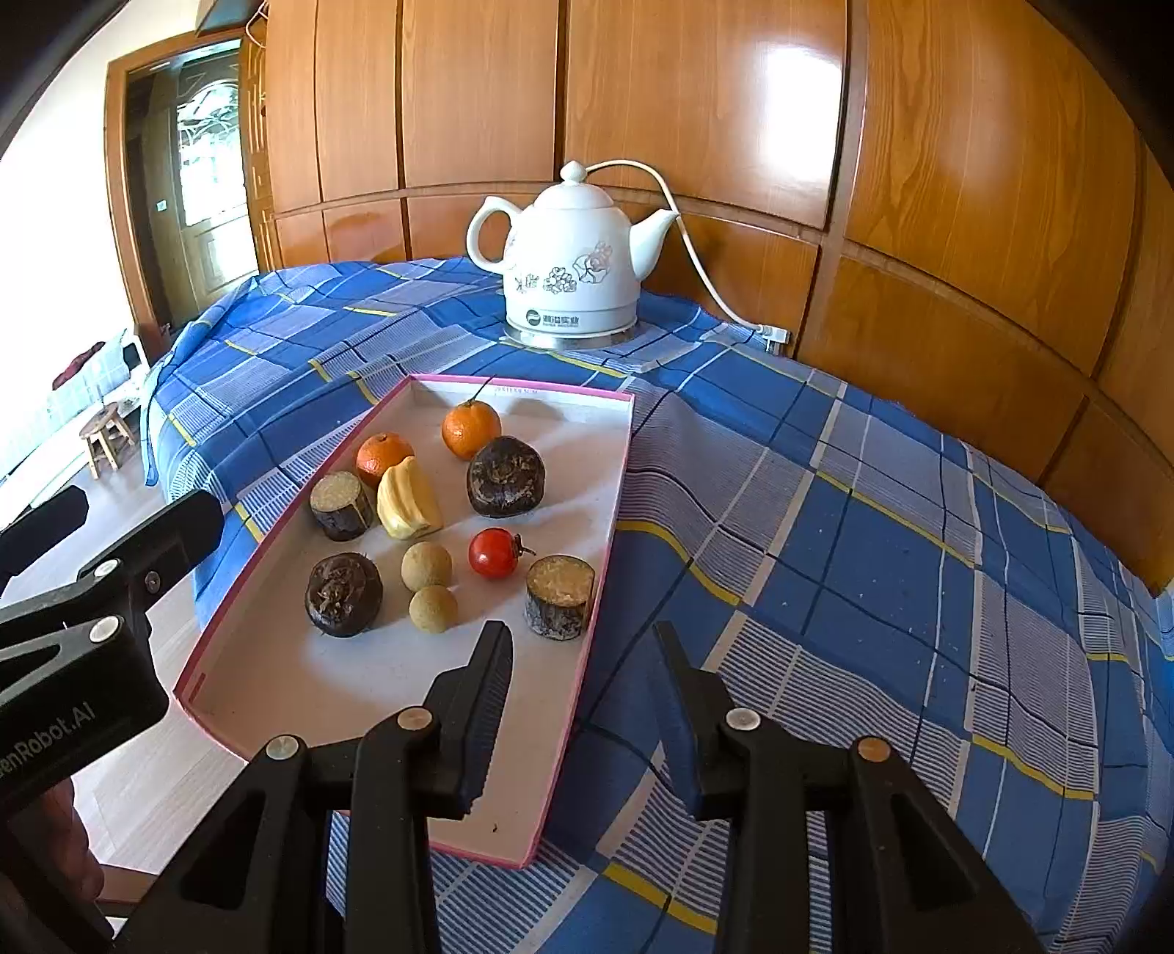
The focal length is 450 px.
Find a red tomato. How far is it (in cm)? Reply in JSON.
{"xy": [494, 552], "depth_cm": 22.3}
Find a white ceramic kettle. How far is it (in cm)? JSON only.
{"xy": [569, 257], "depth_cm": 38.2}
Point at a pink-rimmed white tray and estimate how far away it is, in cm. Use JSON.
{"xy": [294, 683], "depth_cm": 18.3}
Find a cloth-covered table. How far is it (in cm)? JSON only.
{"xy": [881, 551], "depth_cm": 26.8}
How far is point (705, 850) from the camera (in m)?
0.140
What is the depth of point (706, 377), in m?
0.399
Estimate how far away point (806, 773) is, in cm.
6.4
